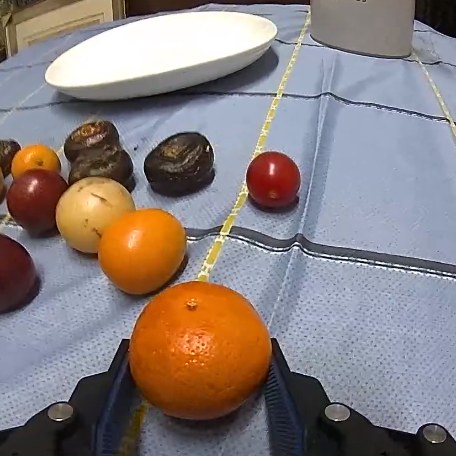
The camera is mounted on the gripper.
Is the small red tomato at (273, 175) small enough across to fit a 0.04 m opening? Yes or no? Yes.
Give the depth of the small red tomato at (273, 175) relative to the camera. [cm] Approx. 16.0 cm.
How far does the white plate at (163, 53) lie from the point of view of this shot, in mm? Approx. 349 mm.
